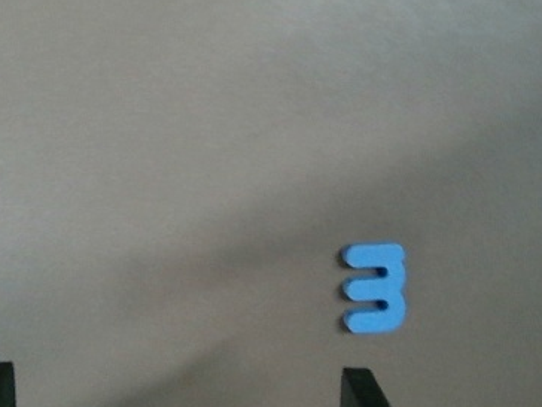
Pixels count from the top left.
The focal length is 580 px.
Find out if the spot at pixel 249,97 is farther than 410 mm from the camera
no
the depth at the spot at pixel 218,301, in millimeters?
Looks like 241 mm.
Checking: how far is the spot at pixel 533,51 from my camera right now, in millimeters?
Around 251 mm.
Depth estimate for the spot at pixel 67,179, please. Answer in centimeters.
22.6 cm or so.
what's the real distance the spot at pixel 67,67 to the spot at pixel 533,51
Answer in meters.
My estimate is 0.194 m.
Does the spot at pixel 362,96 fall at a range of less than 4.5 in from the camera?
no
